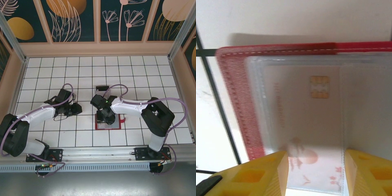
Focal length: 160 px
the pale card at <305, 109> offset from gripper (L/R): left by 0.6 cm
remaining stroke from fingertips to the holder at <235, 101>: 1.5 cm
hand lateral shift for the holder at <235, 101>: left by 4.7 cm
